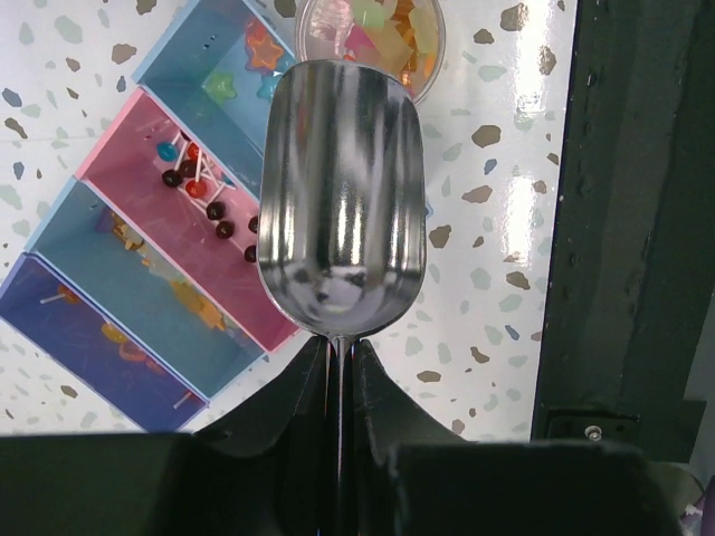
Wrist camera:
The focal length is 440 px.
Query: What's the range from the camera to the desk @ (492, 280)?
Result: Roughly 33.4 centimeters from the viewpoint.
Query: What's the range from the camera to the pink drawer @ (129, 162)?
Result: Roughly 29.6 centimeters from the viewpoint.
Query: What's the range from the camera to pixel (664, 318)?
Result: Roughly 31.9 centimeters from the viewpoint.
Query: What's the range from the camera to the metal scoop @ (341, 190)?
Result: Roughly 12.6 centimeters from the viewpoint.
